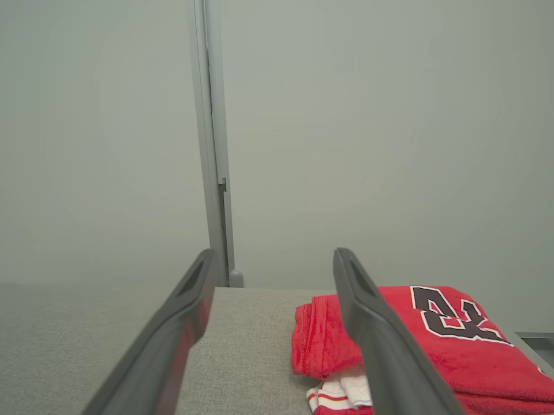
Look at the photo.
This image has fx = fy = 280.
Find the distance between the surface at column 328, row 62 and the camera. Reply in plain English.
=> The camera sees the surface at column 328, row 62 at a depth of 64.8 cm.
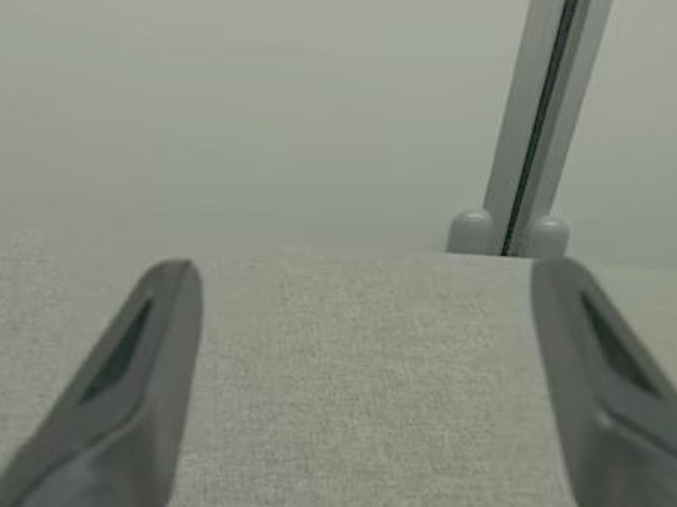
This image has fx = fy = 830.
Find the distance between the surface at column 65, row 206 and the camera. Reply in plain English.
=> The camera sees the surface at column 65, row 206 at a depth of 75.6 cm.
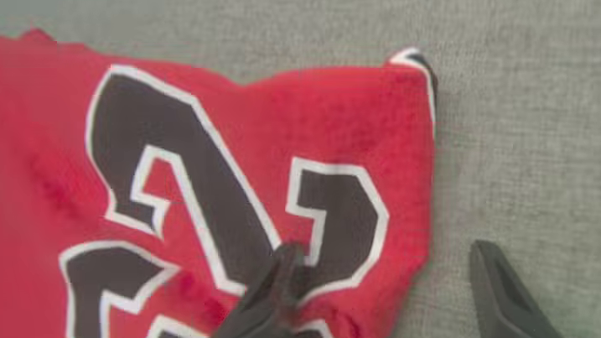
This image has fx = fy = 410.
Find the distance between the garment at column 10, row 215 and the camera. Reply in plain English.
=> The camera sees the garment at column 10, row 215 at a depth of 15.1 cm.
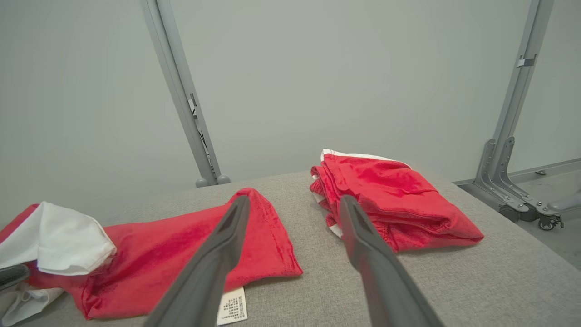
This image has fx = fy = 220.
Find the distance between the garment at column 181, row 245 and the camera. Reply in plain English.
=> The camera sees the garment at column 181, row 245 at a depth of 24.4 cm.
